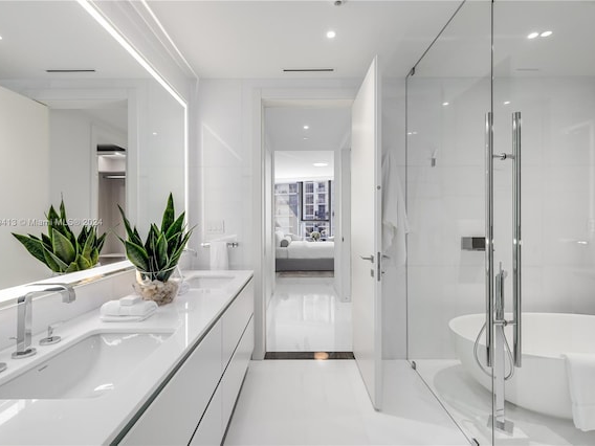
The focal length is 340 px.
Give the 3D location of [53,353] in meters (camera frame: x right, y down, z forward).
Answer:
(-0.77, 0.41, 1.08)

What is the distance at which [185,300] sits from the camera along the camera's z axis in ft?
5.56

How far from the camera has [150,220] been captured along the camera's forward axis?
7.07 feet

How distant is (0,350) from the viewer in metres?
1.10

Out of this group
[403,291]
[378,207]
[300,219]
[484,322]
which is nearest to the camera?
[484,322]

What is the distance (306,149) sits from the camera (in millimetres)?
5572

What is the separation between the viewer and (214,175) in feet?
9.18

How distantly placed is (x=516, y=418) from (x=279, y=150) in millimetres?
4876

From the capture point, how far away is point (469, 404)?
5.92 feet

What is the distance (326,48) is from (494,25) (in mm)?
1078

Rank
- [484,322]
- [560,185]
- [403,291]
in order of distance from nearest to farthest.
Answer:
[560,185] < [484,322] < [403,291]

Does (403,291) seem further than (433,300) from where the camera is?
Yes

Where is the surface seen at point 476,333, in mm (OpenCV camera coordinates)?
(914, 565, 1701)

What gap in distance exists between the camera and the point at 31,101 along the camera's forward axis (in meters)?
1.20

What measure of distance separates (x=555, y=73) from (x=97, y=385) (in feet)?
6.32

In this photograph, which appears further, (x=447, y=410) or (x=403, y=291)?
(x=403, y=291)

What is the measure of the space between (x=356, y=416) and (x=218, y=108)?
247 centimetres

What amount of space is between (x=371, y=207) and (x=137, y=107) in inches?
58.6

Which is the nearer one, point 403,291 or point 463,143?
point 463,143

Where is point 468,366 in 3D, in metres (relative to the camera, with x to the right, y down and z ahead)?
(0.92, 0.77, 1.78)

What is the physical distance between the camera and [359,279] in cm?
251

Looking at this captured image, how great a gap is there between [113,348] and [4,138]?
2.59 ft

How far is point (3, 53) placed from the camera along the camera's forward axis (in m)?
1.08
